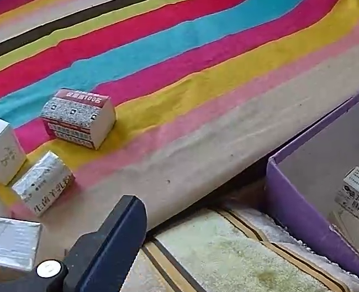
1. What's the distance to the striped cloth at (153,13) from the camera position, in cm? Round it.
45
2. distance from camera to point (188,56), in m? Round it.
0.37
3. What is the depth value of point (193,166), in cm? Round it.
26
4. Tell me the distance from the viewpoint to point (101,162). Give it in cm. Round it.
27
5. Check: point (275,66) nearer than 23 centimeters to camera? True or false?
False.
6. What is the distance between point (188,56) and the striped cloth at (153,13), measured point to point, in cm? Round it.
13
